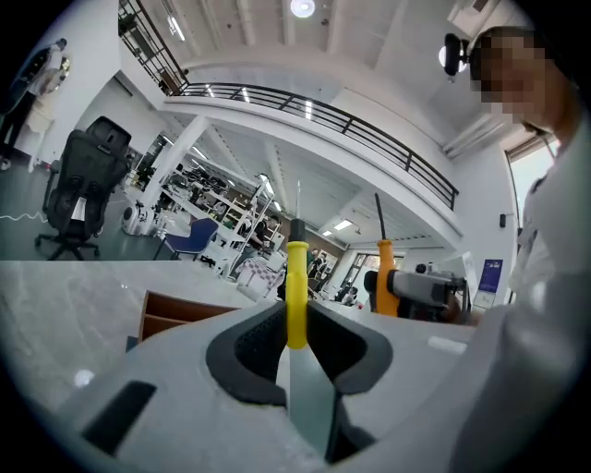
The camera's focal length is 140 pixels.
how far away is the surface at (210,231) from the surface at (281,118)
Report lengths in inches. 77.5 inches
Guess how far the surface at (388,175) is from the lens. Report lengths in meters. 1.763 meters
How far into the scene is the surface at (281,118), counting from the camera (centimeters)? 181.1 centimeters
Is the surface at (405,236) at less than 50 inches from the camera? no
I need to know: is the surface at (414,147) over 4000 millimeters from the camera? no
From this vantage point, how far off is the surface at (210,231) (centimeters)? 160.7 centimeters
